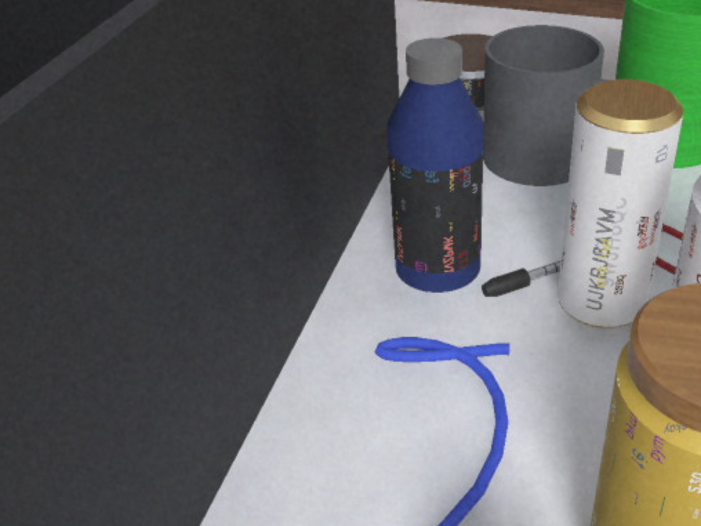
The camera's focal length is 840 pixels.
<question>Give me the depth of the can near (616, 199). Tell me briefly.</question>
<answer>Roughly 417 mm from the viewpoint.</answer>
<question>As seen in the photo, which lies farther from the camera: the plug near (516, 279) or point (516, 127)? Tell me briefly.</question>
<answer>Point (516, 127).</answer>
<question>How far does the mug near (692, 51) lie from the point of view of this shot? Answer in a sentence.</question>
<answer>That's 550 mm.</answer>
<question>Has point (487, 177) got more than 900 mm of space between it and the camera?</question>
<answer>no</answer>
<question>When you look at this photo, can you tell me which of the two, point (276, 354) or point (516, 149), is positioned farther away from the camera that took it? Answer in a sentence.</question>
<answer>Point (516, 149) is farther.</answer>
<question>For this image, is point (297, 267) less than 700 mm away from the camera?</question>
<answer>yes</answer>
